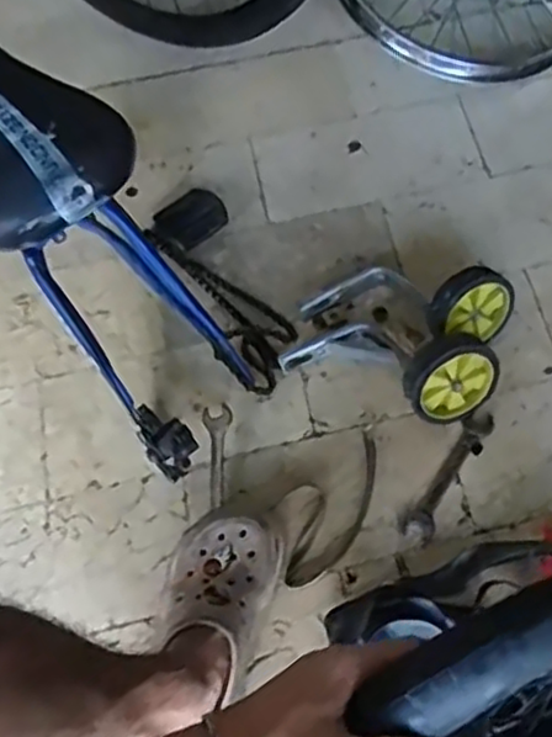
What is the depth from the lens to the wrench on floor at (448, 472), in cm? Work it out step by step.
Edge pixels: (485, 412), (411, 542)
Actual size parallel to the image plane ≈ 16.5 cm
Apparent size = √((485 − 411)² + (542 − 412)²) = 150 px
Focal length ≈ 770 px
Depth = focal length × actual size / apparent size = 770 × 16.5 / 150 = 84.7 cm
